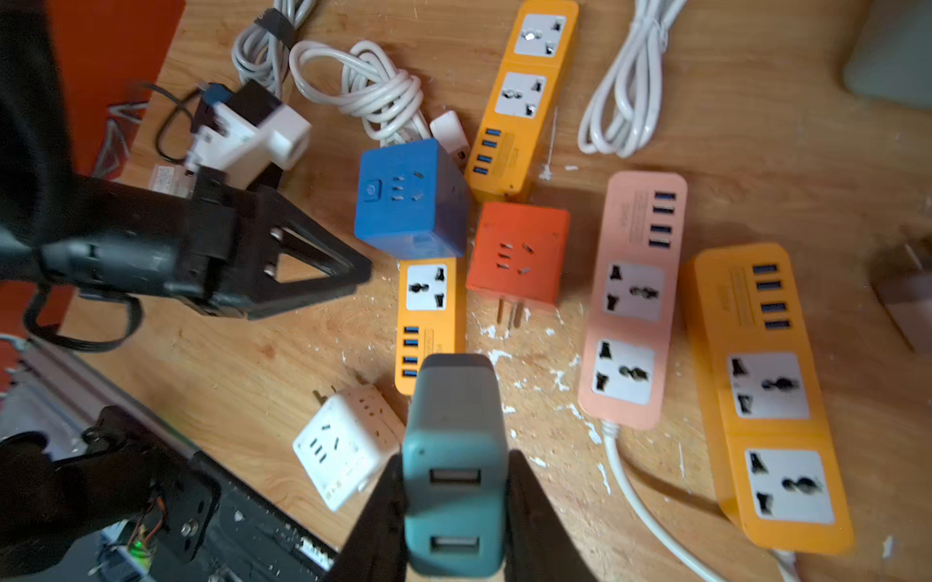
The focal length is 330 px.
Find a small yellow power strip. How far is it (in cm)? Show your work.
Location: (541, 39)
Opposite edges: (492, 90), (549, 108)
Apparent span = √((549 - 492)² + (108 - 90)²) = 60 px
Real span ≈ 5.0 cm
Distance = focal length × real span / apparent span = 330 × 5.0 / 60 = 27.5 cm
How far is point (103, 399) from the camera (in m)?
0.393
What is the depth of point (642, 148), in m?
0.259
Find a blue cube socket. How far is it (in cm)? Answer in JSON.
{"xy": [412, 202], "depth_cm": 20.6}
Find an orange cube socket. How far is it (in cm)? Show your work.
Location: (516, 269)
Opposite edges: (510, 301), (525, 204)
Apparent span = √((525 - 510)² + (301 - 204)²) = 98 px
Real span ≈ 6.1 cm
Distance = focal length × real span / apparent span = 330 × 6.1 / 98 = 20.5 cm
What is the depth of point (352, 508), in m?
0.282
